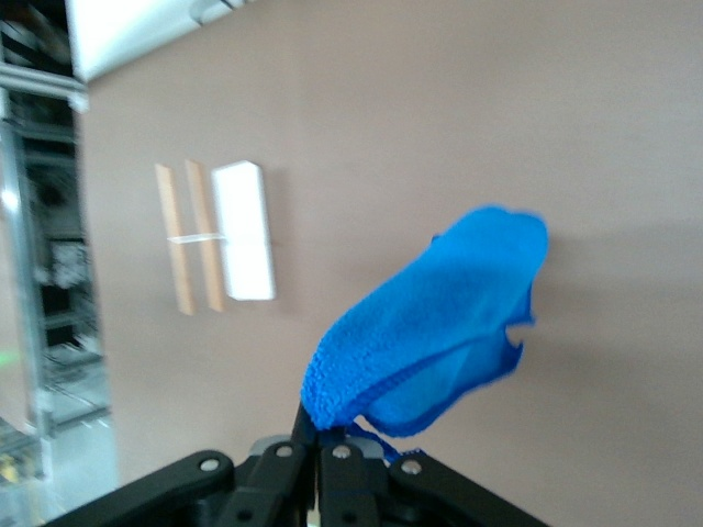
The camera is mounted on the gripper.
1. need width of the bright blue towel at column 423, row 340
approximately 5.3 centimeters
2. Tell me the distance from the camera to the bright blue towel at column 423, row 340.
approximately 15.0 centimeters
